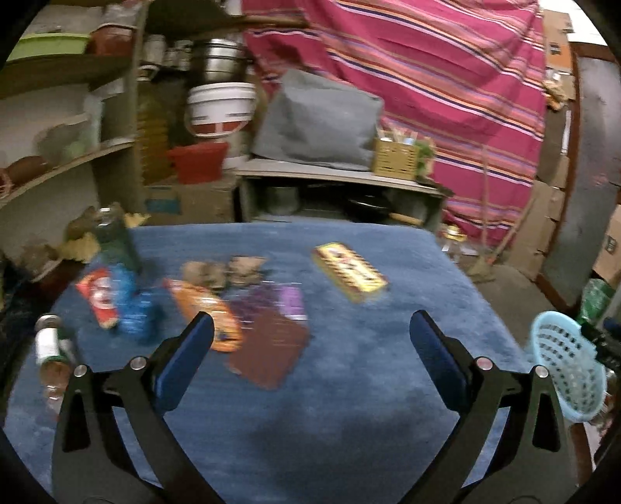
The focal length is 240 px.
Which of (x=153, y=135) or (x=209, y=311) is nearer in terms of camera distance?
(x=209, y=311)

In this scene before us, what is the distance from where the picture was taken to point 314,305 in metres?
0.311

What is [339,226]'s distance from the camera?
492 mm

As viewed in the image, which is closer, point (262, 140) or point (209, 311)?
point (209, 311)

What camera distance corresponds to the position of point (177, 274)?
33.7 centimetres

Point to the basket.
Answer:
(566, 365)

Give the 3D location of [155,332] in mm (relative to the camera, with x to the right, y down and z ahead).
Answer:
(-193, 106, 241)

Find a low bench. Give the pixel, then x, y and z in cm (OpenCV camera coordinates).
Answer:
(330,178), at (6.4, -21.8, 74.8)

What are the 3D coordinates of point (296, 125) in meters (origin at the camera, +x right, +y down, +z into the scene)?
(-0.051, -0.442, 0.796)

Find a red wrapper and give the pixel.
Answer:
(99, 296)

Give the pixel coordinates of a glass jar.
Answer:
[113, 236]

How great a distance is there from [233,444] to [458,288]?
37.6cm

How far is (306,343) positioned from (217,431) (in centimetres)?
14.0

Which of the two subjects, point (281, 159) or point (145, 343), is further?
point (281, 159)

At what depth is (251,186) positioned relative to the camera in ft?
2.726

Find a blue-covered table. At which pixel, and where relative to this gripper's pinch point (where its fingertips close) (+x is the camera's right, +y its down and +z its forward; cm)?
[349,387], offset (3.9, 10.5, 7.6)

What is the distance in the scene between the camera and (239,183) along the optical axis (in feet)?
2.570

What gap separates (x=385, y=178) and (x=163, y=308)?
759 millimetres

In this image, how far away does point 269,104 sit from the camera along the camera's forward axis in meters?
0.827

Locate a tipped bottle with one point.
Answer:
(51, 349)

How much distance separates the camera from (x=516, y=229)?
48.18 inches

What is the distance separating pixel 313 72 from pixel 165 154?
72.6cm

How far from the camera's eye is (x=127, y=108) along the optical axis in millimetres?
503
